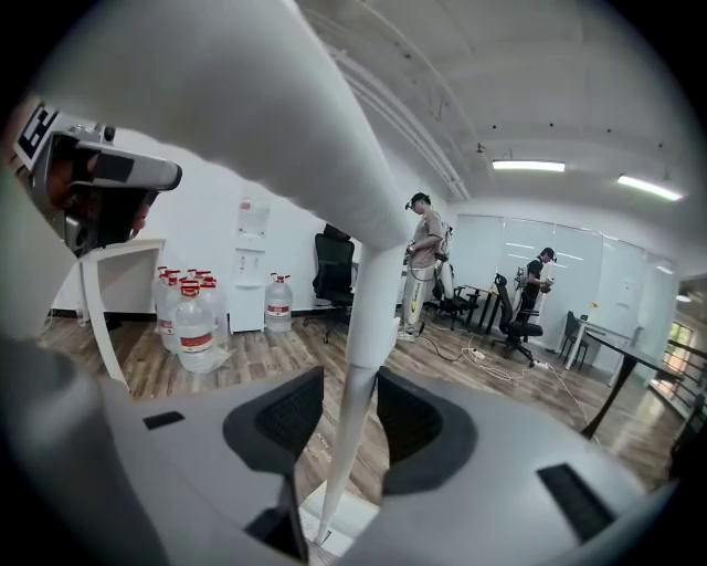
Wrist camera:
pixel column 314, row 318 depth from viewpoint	191 cm
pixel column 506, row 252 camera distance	261 cm
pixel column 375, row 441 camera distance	60 cm
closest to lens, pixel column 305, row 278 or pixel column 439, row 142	pixel column 305, row 278
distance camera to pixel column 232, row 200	116 cm
